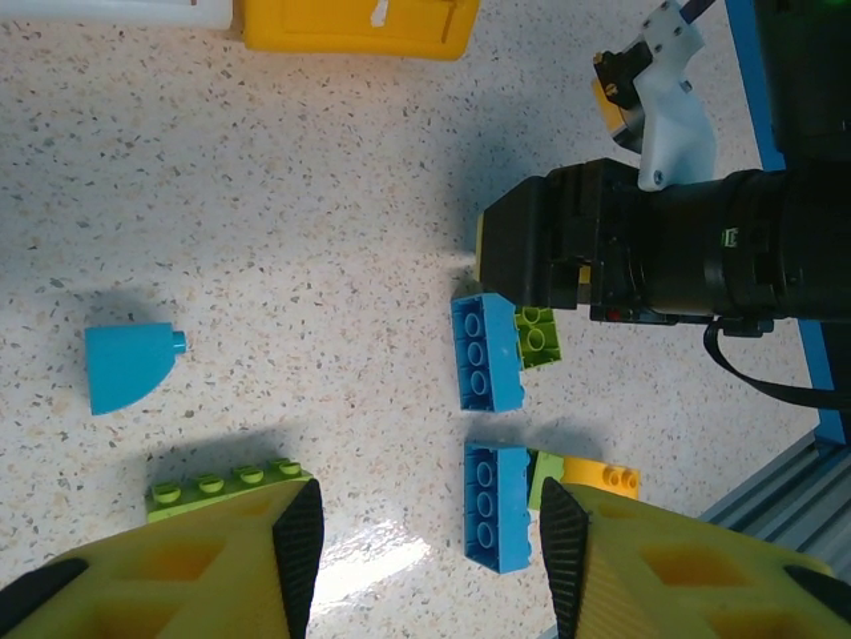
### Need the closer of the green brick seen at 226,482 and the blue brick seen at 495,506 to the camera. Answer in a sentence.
Looking at the green brick seen at 226,482 and the blue brick seen at 495,506, what sits nearer the lens is the green brick.

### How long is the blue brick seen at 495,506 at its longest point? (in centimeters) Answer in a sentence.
The maximum extent of the blue brick seen at 495,506 is roughly 6.5 centimeters.

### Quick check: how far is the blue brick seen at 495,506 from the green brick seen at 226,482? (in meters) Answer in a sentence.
The real-world distance between the blue brick seen at 495,506 and the green brick seen at 226,482 is approximately 0.137 meters.

